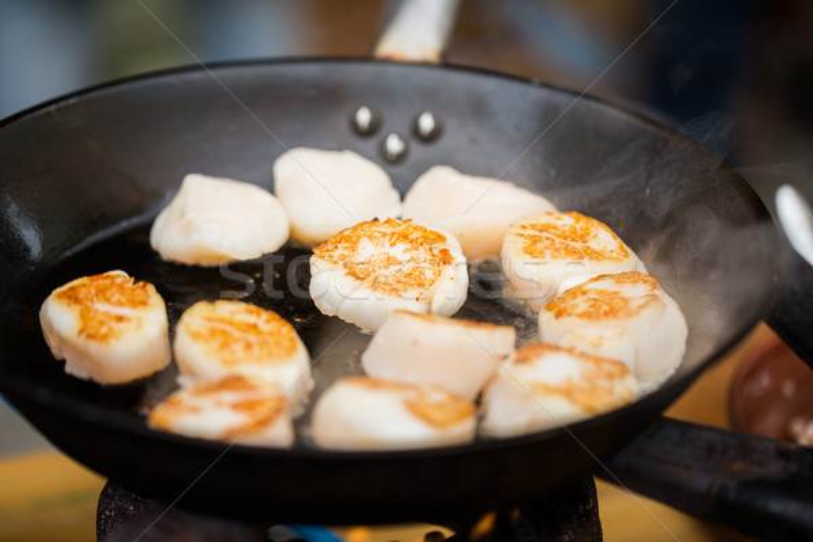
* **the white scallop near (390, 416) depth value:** 28 cm
